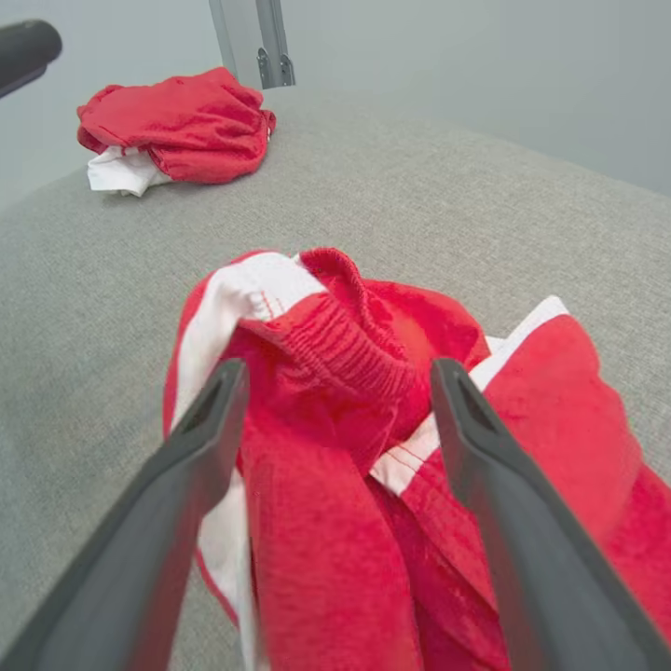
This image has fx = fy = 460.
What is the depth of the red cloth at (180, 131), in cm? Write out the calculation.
True size ≈ 17.2 cm
Endpoints: (85, 147), (274, 116)
Apparent size = √((274 - 85)² + (147 - 116)²) = 192 px
Distance = focal length · true size / apparent size = 460 · 17.2 / 192 = 41.2 cm
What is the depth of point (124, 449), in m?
0.24
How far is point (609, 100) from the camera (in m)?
0.59
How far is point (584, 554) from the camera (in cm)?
6.2
